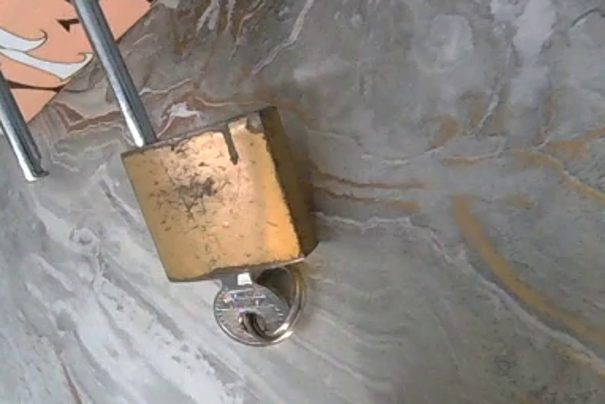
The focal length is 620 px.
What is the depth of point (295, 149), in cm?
11.7
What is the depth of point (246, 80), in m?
0.129
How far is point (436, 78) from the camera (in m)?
0.097
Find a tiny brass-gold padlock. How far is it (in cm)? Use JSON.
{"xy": [219, 192], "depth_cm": 10.4}
